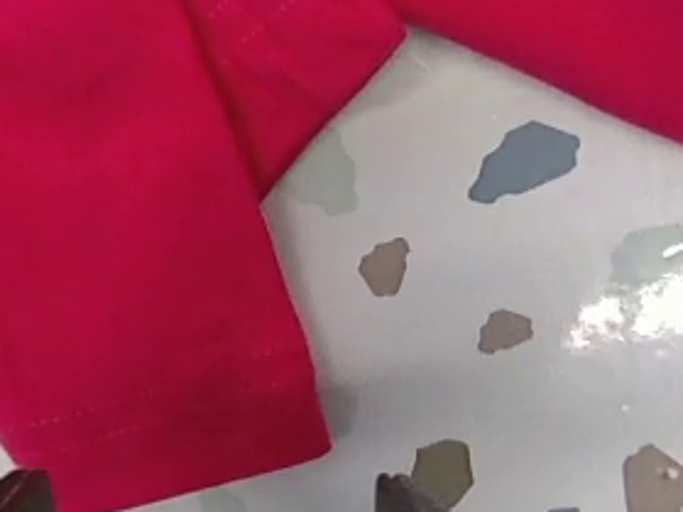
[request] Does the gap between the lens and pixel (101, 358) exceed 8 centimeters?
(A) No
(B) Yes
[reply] B
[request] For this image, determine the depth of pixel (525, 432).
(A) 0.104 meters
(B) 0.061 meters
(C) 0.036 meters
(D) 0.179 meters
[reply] D
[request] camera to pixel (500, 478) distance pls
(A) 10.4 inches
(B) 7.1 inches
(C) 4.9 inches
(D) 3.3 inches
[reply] B
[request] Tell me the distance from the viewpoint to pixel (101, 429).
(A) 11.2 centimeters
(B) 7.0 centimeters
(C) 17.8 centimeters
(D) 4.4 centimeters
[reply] C
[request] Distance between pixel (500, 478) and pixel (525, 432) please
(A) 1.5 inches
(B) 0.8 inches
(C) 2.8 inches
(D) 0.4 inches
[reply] D
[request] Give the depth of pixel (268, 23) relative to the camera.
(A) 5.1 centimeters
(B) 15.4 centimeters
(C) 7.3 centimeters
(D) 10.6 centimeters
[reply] B
